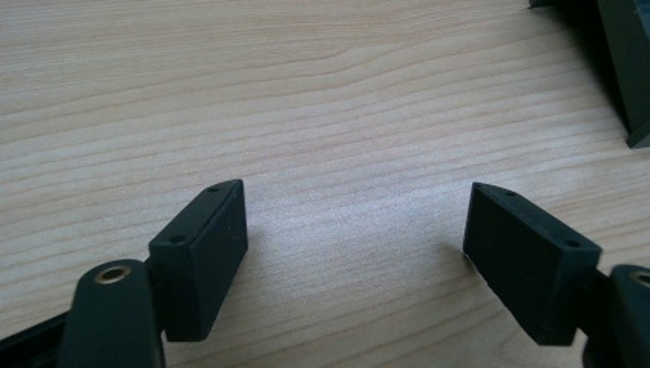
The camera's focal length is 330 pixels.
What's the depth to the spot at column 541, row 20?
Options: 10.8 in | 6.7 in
6.7 in

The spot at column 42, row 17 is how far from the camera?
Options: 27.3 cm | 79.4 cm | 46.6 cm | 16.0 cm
16.0 cm

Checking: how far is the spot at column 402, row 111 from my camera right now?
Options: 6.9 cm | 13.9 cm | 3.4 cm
13.9 cm

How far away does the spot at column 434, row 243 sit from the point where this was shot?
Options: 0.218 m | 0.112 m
0.112 m

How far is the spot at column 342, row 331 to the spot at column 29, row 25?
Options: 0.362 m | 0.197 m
0.197 m

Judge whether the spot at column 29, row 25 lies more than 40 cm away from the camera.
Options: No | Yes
No

